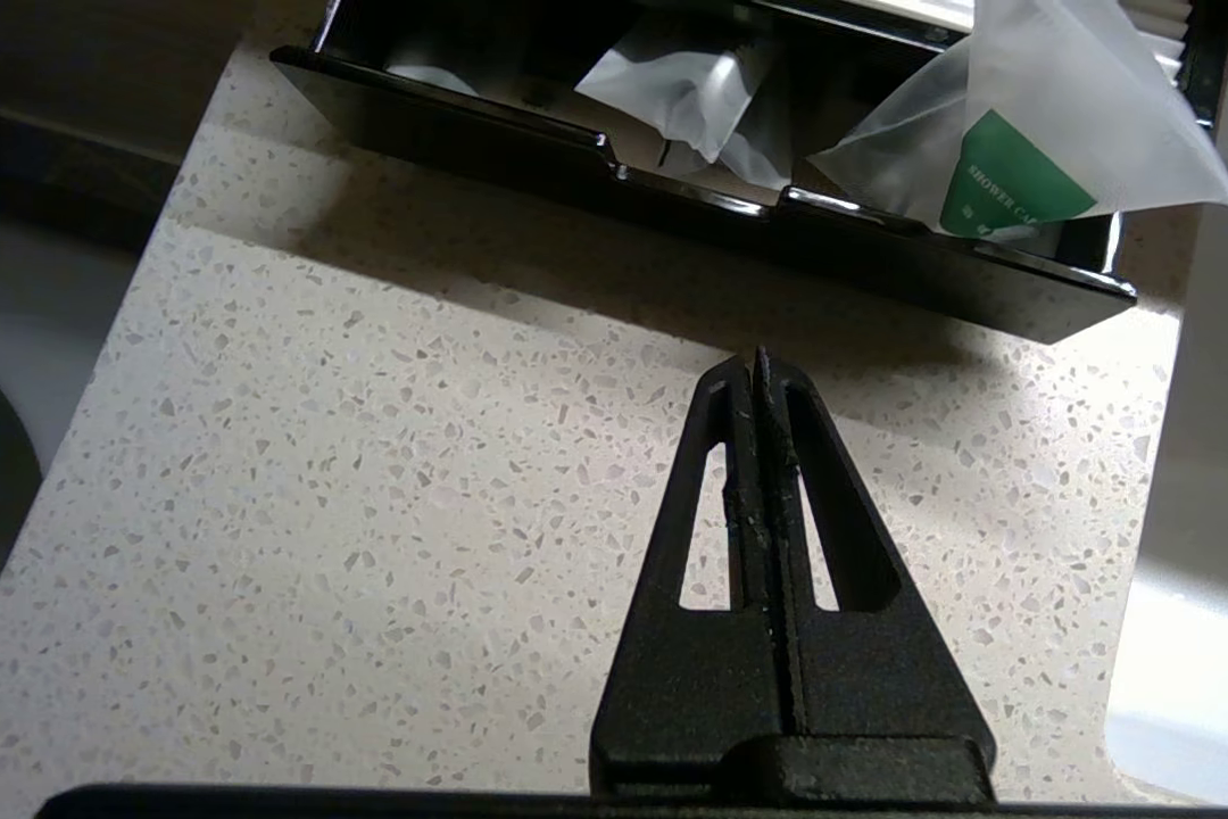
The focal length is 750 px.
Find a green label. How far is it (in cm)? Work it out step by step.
Pixel: (1027, 149)
Opposite edges: (971, 237), (1043, 154)
Size in pixels = √((1043 − 971)² + (237 − 154)²) = 110 px
True size ≈ 2.2 cm
Distance = focal length × true size ÷ size in pixels = 750 × 2.2 ÷ 110 = 15.0 cm
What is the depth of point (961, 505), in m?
0.221
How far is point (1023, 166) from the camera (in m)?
0.148
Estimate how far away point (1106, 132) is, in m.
0.140
